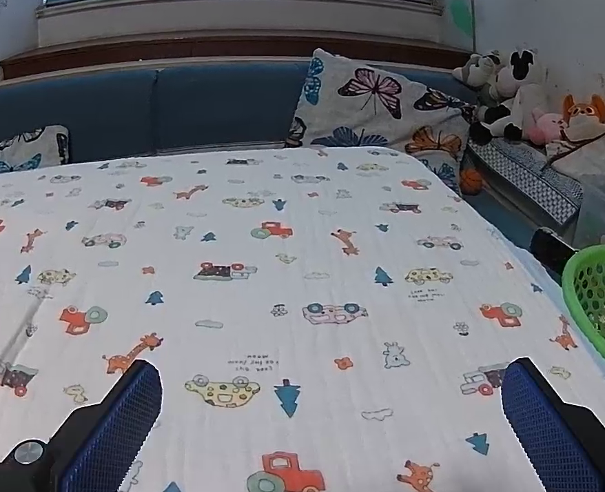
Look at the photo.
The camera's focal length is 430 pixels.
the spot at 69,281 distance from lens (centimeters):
36.7
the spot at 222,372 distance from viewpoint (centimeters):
29.0
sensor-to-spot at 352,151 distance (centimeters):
69.7
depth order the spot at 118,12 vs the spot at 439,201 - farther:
spot at 118,12
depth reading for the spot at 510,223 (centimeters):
115.4
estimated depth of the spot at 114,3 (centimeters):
162.6
